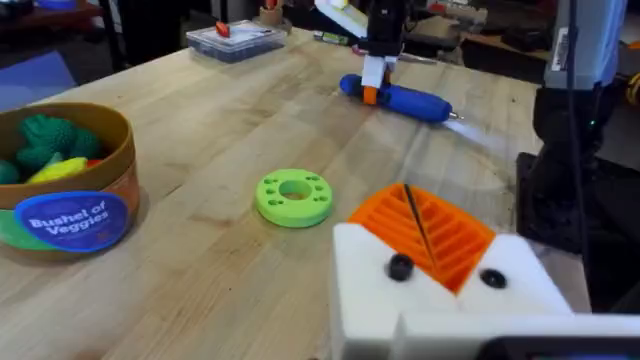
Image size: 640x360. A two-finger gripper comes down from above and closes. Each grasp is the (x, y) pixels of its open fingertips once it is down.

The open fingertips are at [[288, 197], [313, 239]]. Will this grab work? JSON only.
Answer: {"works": true}

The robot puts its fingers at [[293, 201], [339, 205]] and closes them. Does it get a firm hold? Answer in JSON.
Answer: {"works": true}

